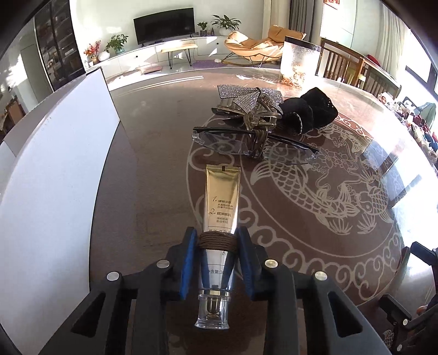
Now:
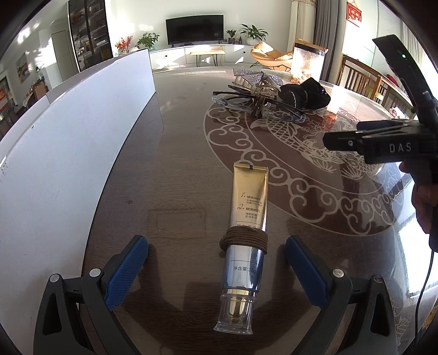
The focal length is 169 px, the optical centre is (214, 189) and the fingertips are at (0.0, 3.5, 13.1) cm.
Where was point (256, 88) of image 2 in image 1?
[253, 116]
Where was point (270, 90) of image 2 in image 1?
[271, 116]
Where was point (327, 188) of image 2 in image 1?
[343, 260]
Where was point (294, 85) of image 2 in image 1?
[296, 100]
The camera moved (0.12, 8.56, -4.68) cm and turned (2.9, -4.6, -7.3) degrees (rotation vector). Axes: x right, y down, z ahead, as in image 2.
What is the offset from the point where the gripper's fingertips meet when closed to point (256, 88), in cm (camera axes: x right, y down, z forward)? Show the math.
In image 1: (253, 116)
Lens distortion: too large to triangulate
Estimated depth ≈ 20.6 cm
Right of the camera ≈ 6.1 cm
Down from the camera ≈ -14.5 cm
From the fingertips = (right, down, depth) − fingertips = (6.1, -14.5, 20.6) − (0.0, 3.5, 13.1) = (6.1, -18.0, 7.5) cm
Would closing now pinch that exact spot? no
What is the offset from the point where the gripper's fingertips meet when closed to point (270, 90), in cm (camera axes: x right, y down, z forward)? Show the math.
In image 1: (271, 116)
Lens distortion: too large to triangulate
Estimated depth ≈ 20.5 cm
Right of the camera ≈ 8.1 cm
Down from the camera ≈ -14.4 cm
From the fingertips = (right, down, depth) − fingertips = (8.1, -14.4, 20.5) − (0.0, 3.5, 13.1) = (8.1, -17.9, 7.4) cm
Would closing now pinch that exact spot? no
